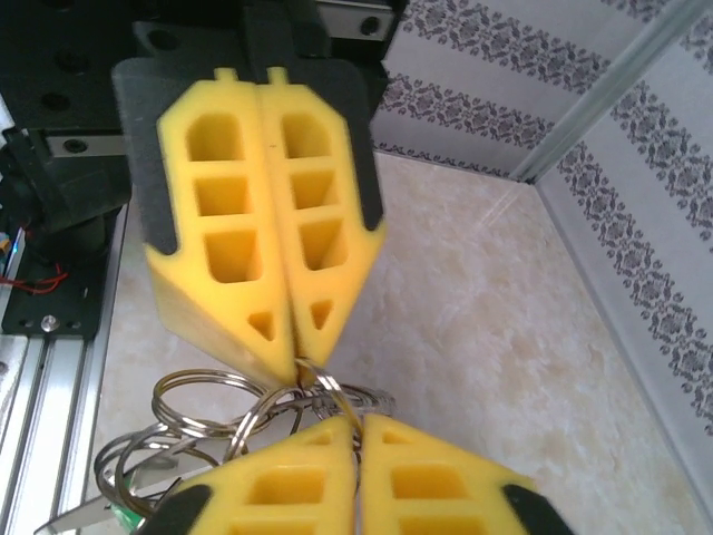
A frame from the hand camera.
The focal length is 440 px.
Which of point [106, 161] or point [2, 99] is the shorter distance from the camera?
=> point [2, 99]
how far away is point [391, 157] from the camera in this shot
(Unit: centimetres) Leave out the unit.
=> 73.4
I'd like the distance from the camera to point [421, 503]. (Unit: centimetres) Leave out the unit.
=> 6.0
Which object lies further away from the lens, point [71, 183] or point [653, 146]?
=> point [653, 146]
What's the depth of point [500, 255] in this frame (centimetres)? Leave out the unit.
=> 70.1
